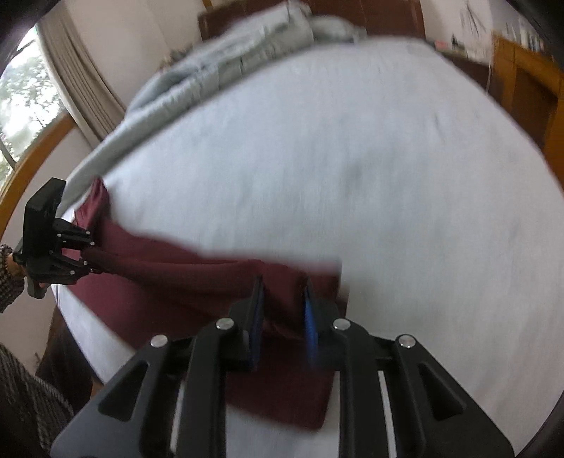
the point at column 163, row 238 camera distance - 13 inches
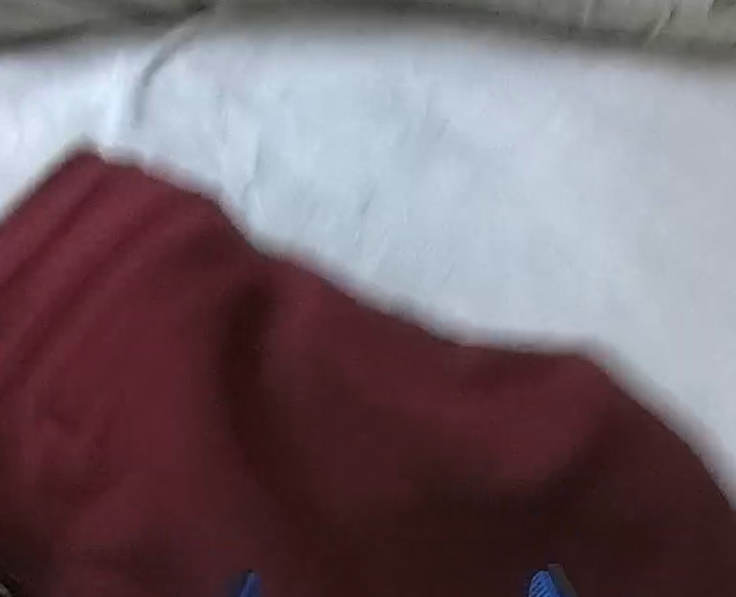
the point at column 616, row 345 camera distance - 11 inches
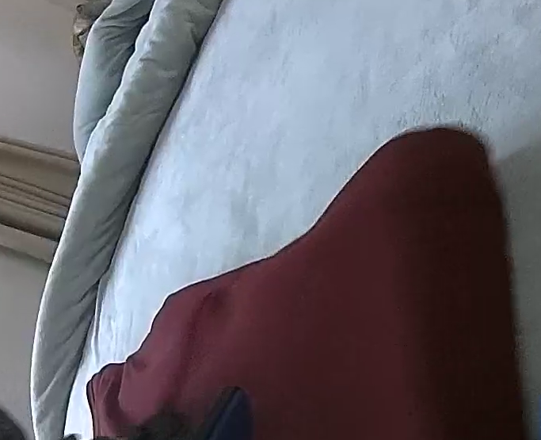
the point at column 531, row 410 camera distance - 6 inches
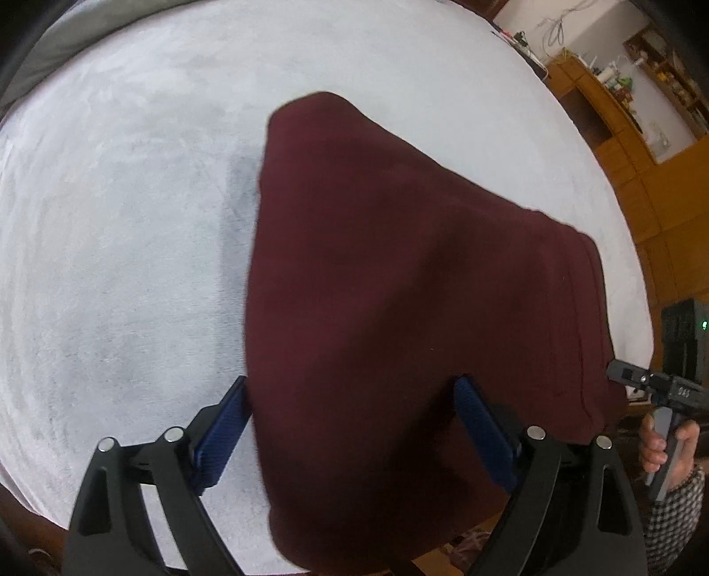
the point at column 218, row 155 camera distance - 6 inches
